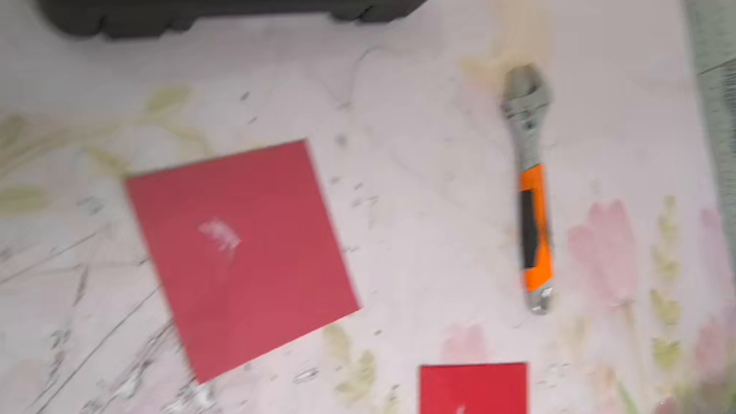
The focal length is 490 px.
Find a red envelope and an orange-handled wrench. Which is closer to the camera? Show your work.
Red envelope: at (232, 217), depth ≈ 28.8 cm
Orange-handled wrench: at (525, 89), depth ≈ 42.5 cm
Compare the depths: 28.8 < 42.5
Closer to the camera: red envelope
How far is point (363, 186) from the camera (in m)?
0.34
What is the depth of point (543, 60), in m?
0.46
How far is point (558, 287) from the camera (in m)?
0.44
